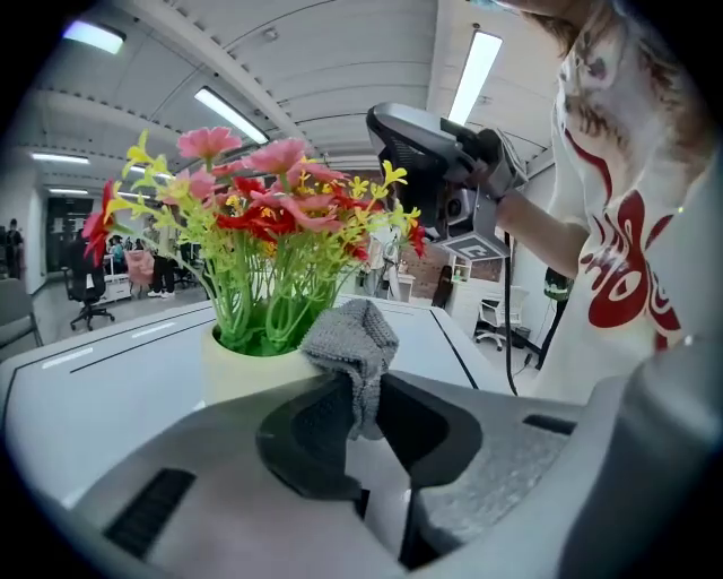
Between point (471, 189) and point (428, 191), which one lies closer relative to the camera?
point (471, 189)

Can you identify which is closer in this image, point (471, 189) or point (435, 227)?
point (471, 189)

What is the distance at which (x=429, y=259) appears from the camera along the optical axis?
9.546ft

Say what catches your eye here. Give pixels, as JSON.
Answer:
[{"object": "folded grey cloth", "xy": [353, 345]}, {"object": "flower pot", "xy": [243, 379]}]

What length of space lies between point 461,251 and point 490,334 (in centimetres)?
269.8

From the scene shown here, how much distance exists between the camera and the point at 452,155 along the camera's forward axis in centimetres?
12.8

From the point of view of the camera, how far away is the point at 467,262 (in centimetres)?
270.0

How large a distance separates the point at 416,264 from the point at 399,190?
9.673 feet

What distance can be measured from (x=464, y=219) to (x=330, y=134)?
3.373 metres

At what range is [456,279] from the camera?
8.970ft

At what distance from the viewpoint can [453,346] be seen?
0.968 ft

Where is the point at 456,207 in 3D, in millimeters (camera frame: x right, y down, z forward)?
(94, -80, 152)

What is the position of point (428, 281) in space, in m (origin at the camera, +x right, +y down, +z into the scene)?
(1.176, -0.101, 2.978)

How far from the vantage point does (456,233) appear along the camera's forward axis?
164 millimetres

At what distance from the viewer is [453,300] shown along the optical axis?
2644 mm

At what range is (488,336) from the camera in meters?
2.144

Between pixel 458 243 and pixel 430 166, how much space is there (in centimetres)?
9.0

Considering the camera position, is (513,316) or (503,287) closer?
(513,316)
